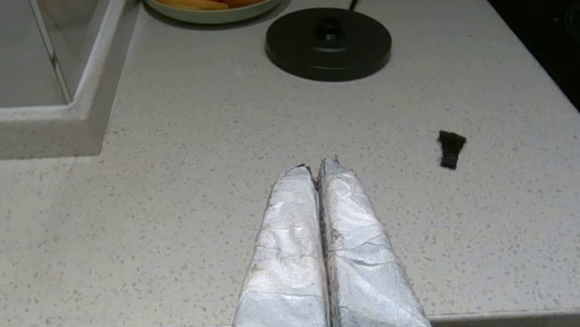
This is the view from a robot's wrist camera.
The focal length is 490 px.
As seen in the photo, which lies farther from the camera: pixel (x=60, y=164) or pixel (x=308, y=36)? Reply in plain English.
Between pixel (x=60, y=164) and pixel (x=308, y=36), the object deeper in the scene is pixel (x=308, y=36).
